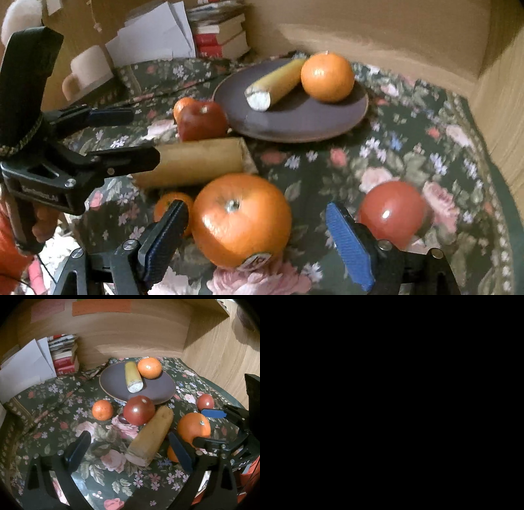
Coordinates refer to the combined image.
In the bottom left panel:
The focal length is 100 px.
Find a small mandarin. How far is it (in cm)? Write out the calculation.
Pixel: (102, 410)
Endpoints: (102, 399), (103, 420)
Apparent span = √((103 − 102)² + (420 − 399)²) = 21 px
Real span ≈ 3.6 cm
Distance = focal length × real span / apparent span = 100 × 3.6 / 21 = 17.1 cm
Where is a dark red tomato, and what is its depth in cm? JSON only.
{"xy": [139, 410], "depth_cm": 13.7}
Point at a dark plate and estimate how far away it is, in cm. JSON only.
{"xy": [162, 386], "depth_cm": 25.1}
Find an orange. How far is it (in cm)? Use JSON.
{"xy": [149, 368], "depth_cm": 24.1}
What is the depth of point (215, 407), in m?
0.216
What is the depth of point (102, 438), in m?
0.147
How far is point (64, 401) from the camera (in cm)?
19.6
